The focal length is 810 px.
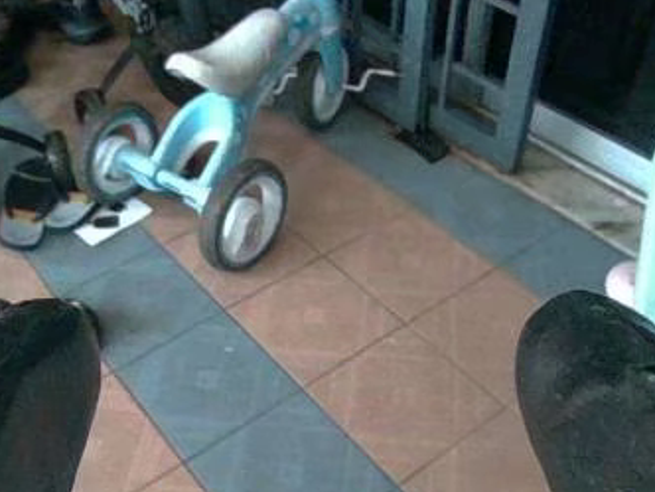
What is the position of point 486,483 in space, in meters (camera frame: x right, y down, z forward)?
(0.188, 0.283, 0.952)

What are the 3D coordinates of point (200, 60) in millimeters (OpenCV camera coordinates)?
(-183, -263, 1142)

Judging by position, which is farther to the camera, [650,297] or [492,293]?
[492,293]

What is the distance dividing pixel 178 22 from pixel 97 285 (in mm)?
529

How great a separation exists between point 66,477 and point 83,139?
3.958ft

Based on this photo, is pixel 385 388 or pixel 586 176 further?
pixel 586 176

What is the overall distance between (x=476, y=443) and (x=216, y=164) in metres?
0.547

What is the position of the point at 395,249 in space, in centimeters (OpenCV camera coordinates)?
(10.0, 0.8, 122.7)

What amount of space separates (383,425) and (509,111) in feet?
1.784

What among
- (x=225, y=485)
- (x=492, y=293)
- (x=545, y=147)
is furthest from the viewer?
(x=545, y=147)

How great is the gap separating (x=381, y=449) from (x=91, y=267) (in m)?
0.537

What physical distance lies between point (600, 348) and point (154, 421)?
3.229 feet

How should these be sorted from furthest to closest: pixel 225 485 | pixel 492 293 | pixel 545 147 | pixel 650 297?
pixel 545 147, pixel 492 293, pixel 225 485, pixel 650 297

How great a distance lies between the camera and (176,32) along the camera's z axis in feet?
4.725

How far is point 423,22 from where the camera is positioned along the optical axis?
1291 mm

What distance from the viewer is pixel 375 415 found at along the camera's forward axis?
1017mm

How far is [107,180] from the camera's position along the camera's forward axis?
1.276 meters

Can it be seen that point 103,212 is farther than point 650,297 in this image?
Yes

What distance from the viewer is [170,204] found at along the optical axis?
1.316m

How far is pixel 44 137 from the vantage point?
1.304 metres

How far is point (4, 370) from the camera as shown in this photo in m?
0.071

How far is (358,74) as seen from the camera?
1.459 m

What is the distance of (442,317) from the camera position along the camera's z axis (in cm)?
113.0
